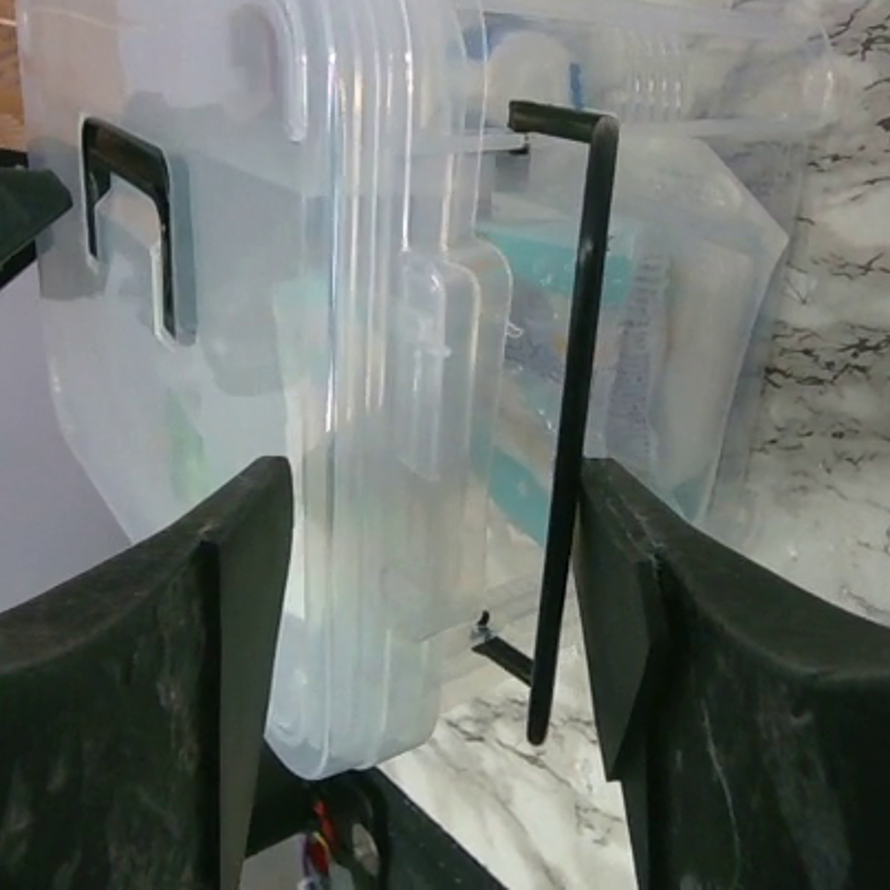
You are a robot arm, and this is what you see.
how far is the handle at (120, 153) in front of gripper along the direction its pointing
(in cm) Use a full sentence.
For the fingertips to be even with the handle at (120, 153), the arm must advance 8.8 cm.
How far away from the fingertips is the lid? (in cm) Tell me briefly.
Distance from the fingertips to the lid: 4.4 cm.
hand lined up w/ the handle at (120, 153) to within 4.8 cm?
nope
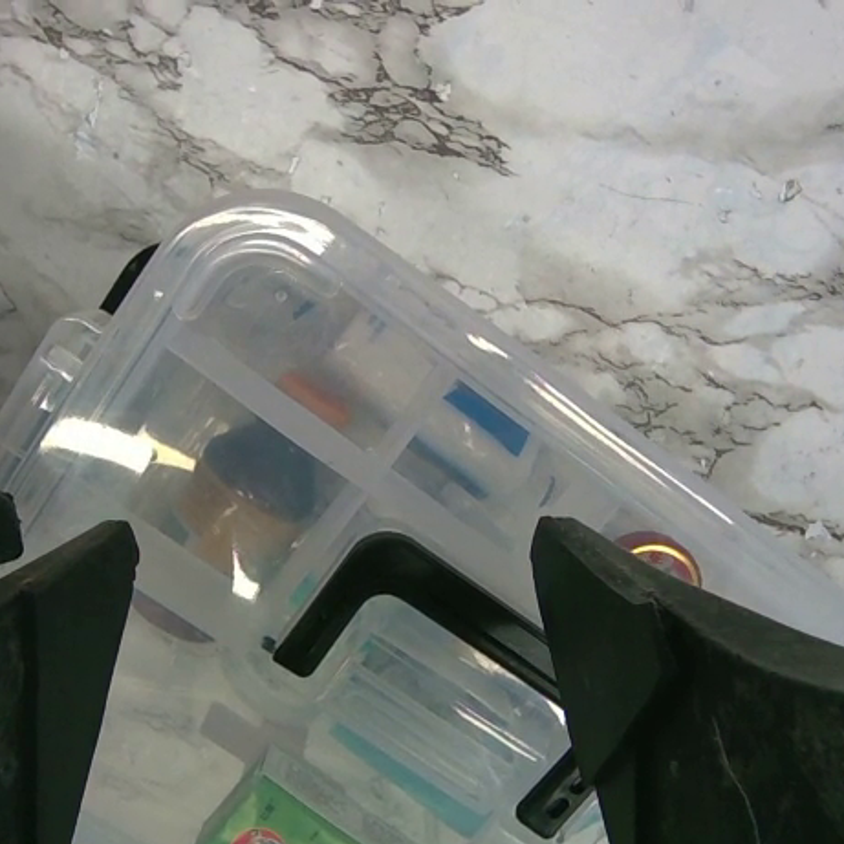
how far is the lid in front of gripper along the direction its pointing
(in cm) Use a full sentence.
For the fingertips to be even with the lid, the arm must advance 2.0 cm.
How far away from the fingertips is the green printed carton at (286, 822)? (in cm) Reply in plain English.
Distance from the fingertips to the green printed carton: 8.3 cm.
